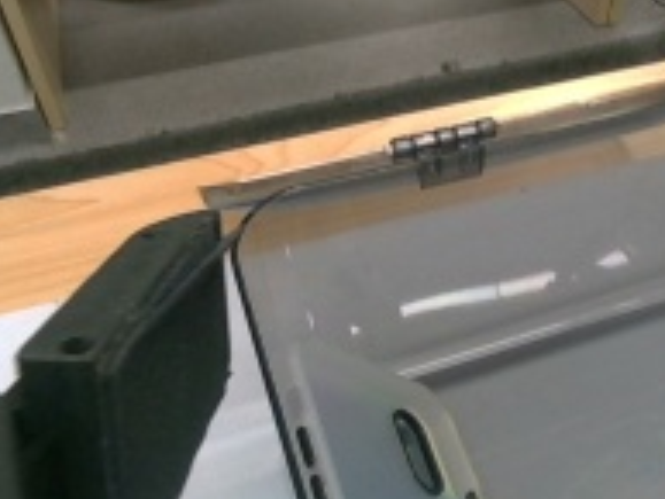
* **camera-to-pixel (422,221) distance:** 21 centimeters.
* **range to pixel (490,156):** 21 centimeters.
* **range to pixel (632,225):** 25 centimeters.
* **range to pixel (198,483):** 24 centimeters.
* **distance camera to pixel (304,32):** 163 centimeters.
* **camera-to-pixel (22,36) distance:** 129 centimeters.
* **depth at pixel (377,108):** 142 centimeters.
